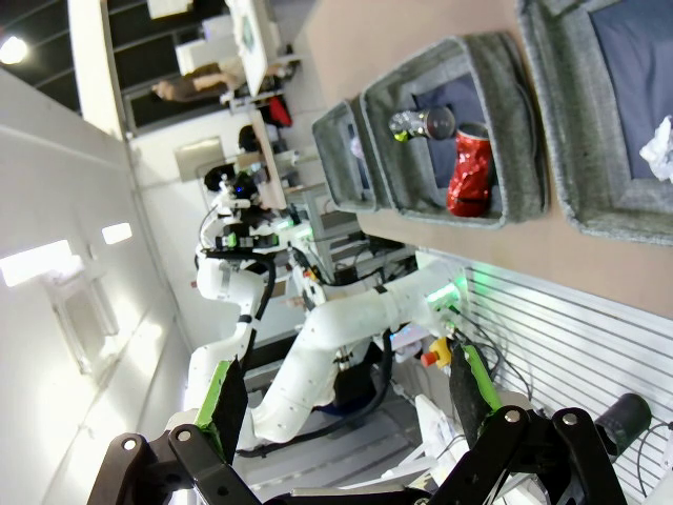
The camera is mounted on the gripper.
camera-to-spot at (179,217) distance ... 570 cm
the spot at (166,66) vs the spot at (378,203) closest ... The spot at (378,203)
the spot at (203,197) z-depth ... 577 cm
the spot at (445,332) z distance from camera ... 97 cm
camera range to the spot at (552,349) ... 65 cm
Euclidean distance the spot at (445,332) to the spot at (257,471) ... 404 cm
